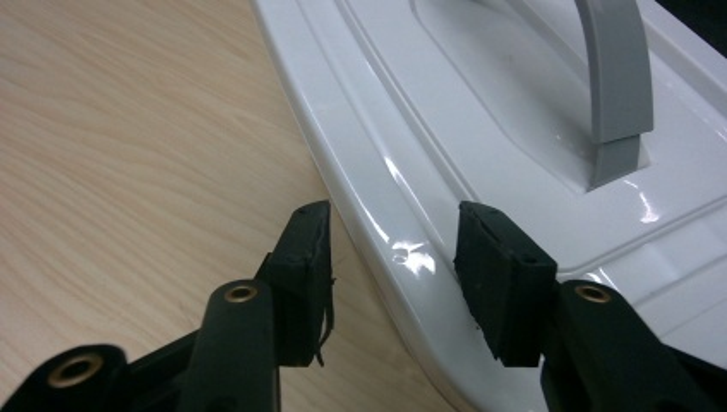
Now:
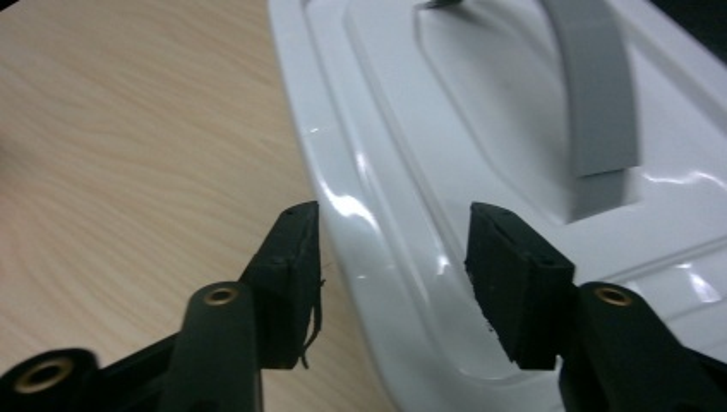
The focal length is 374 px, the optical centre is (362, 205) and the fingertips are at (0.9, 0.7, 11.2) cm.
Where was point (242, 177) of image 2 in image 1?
[214, 154]
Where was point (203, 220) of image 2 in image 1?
[170, 197]
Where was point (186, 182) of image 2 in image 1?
[152, 156]
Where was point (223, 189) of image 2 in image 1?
[193, 165]
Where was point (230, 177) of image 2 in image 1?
[201, 153]
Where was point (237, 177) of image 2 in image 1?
[209, 153]
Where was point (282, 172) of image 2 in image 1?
[258, 151]
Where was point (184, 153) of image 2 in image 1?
[151, 125]
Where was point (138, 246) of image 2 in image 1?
[96, 222]
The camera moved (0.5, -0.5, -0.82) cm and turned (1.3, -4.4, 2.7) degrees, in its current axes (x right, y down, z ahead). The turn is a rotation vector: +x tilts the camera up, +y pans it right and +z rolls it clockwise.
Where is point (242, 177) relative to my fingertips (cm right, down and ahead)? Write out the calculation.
Same point in image 1: (214, 154)
Lens distortion: small
With the camera's turn undone = (214, 154) rotated by (-1.3, 4.4, -2.7) degrees = (245, 170)
Shift in y = 170 - 177 = -7 px, too small to triangulate
Estimated depth ≈ 29.4 cm
Right of the camera = (x - centre x) × depth / focal length = (242 - 362) × 29.4 / 374 = -9.4 cm
Down from the camera = (y - centre y) × depth / focal length = (177 - 205) × 29.4 / 374 = -2.2 cm
From the fingertips = (right, down, depth) - fingertips = (-9.4, -2.2, 29.4) - (0.9, 0.7, 11.2) = (-10.3, -2.9, 18.2) cm
Between the fingers? no
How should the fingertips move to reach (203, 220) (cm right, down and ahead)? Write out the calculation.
Same point in image 1: (170, 197)
Lens distortion: small
With the camera's turn undone = (170, 197) rotated by (-1.3, 4.4, -2.7) degrees = (205, 214)
Shift in y = 214 - 220 = -6 px, too small to triangulate
Estimated depth ≈ 27.7 cm
Right of the camera = (x - centre x) × depth / focal length = (203 - 362) × 27.7 / 374 = -11.8 cm
Down from the camera = (y - centre y) × depth / focal length = (220 - 205) × 27.7 / 374 = 1.1 cm
From the fingertips = (right, down, depth) - fingertips = (-11.8, 1.1, 27.7) - (0.9, 0.7, 11.2) = (-12.7, 0.4, 16.5) cm
Between the fingers? no
